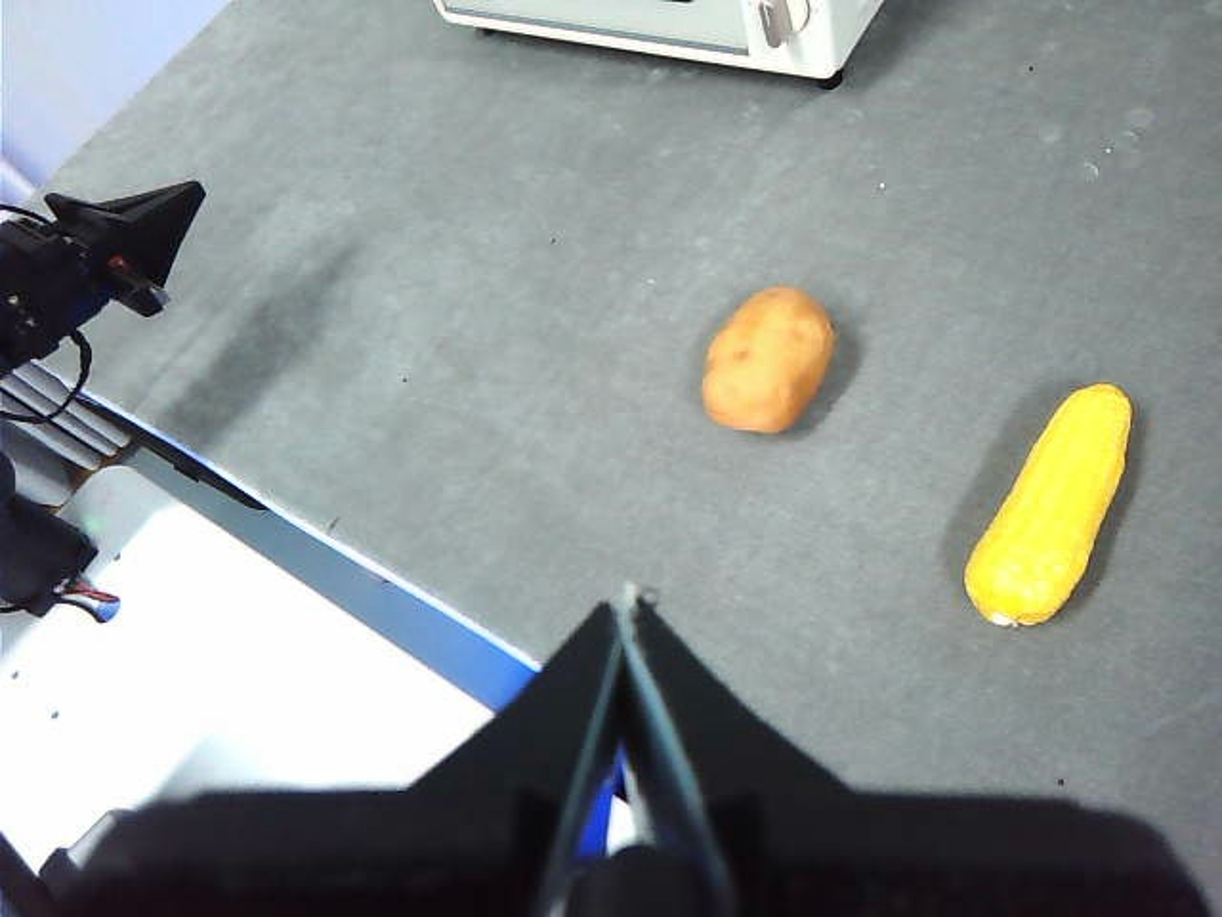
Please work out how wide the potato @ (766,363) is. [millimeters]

62

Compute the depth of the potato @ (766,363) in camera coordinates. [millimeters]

448

